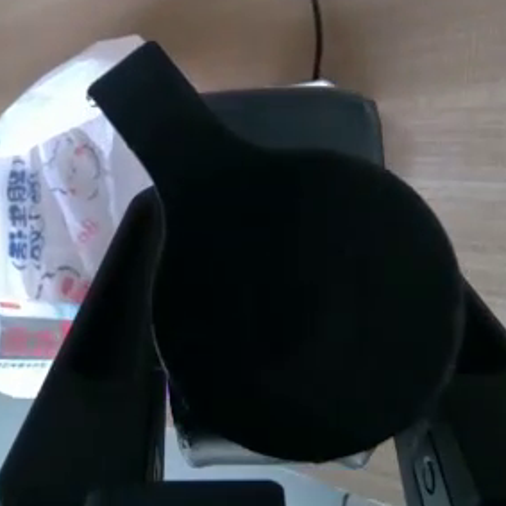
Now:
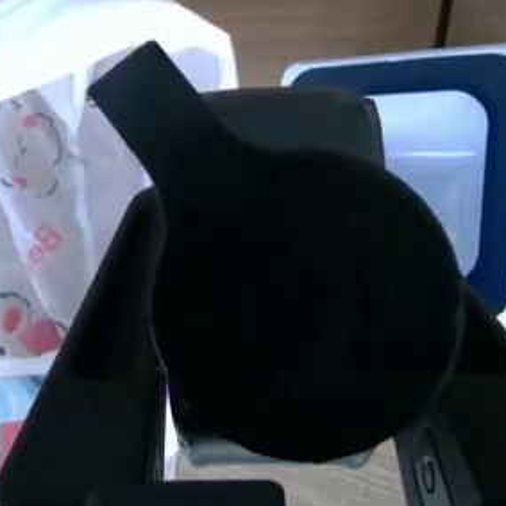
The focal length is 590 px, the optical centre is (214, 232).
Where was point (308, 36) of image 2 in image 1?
[248, 84]
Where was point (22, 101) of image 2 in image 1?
[73, 137]
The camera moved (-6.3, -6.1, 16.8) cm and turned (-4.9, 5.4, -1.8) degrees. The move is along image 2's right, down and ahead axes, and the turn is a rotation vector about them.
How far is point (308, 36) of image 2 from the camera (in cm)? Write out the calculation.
Same point in image 1: (248, 84)
Lens distortion: small
Without the rotation = (248, 84) rotated by (4.9, -5.4, 1.8) degrees = (198, 30)
Shift in x = 198 − 308 = -110 px
Pixels from centre = 198 − 214 = -16 px
Depth = (focal length × move right − pixels from centre × move ahead) / shift = (590 × (-6.3) − (-16) × 16.8) / (-110) = (-3717 − (-268.8)) / (-110) = -3448.2 / (-110) = 31.3 cm
